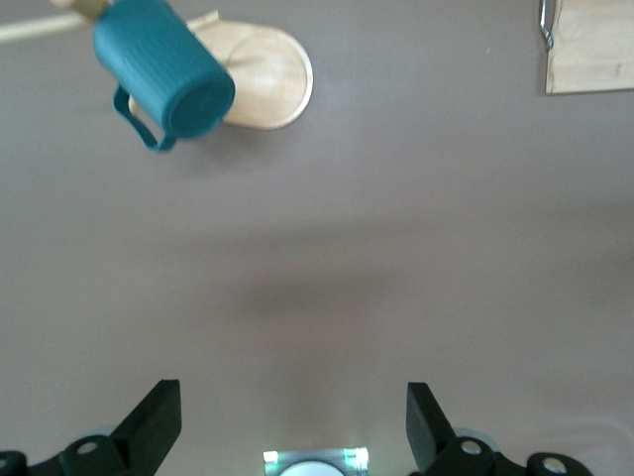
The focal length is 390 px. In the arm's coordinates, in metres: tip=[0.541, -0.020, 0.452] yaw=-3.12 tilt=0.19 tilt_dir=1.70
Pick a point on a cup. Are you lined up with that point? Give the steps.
Cup: pixel (163, 70)
Spot straight below the gripper: (306, 203)
Error right in the image ~ -0.113 m
Error up in the image ~ 0.158 m
Image right, in the arm's axes = (cos(yaw), sin(yaw)) = (cos(-3.12), sin(-3.12)) = (-1.000, -0.022)
Image up, in the arm's axes = (-sin(yaw), cos(yaw)) = (0.022, -1.000)
Move = error right * image right + error up * image up = -0.113 * (-1.000, -0.022) + 0.158 * (0.022, -1.000) = (0.116, -0.156) m
New position = tip + move = (0.541, -0.020) + (0.116, -0.156) = (0.657, -0.176) m
Distance to move = sqrt(0.116**2 + (-0.156)**2) = 0.194 m
Lined up (within 0.02 m)? 0.194 >= 0.02, so no
